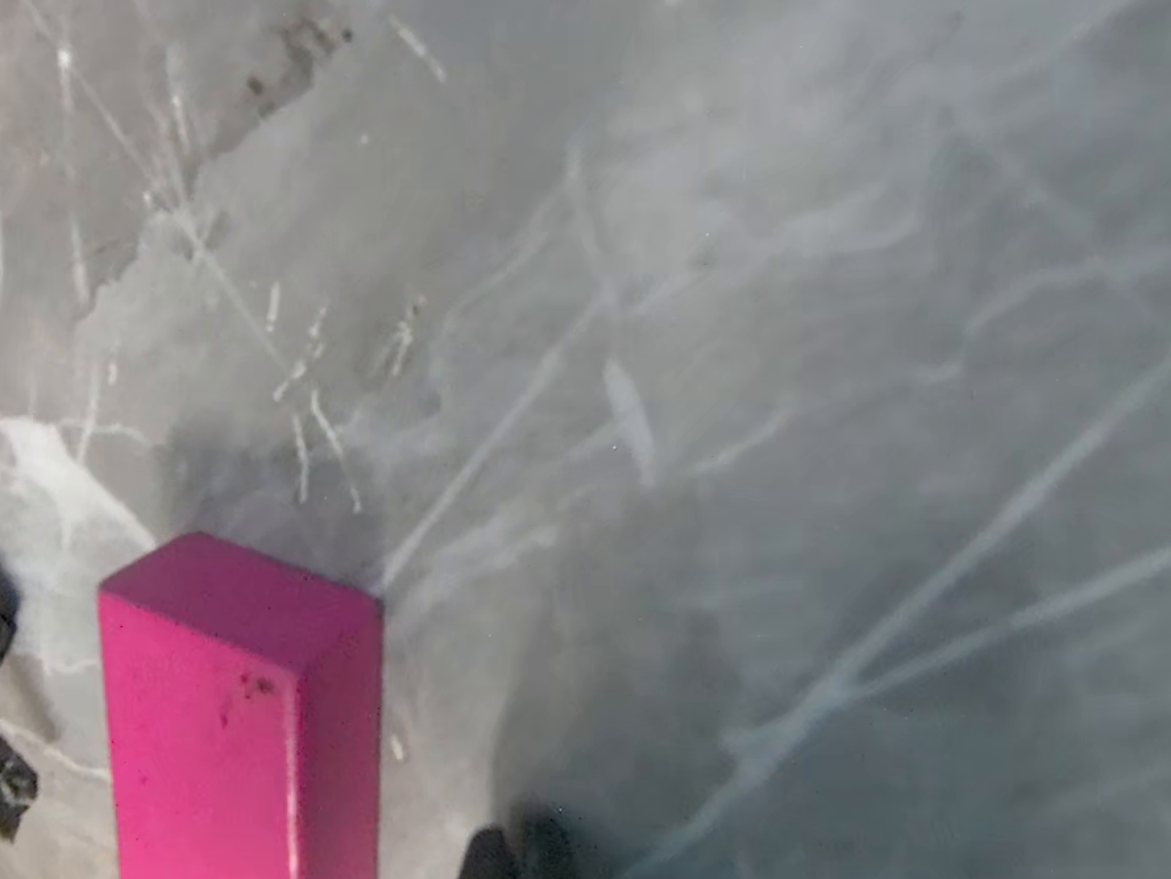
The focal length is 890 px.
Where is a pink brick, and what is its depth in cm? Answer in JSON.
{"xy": [244, 803], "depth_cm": 9.6}
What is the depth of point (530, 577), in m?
0.089
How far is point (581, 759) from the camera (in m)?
0.091
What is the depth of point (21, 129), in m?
0.106
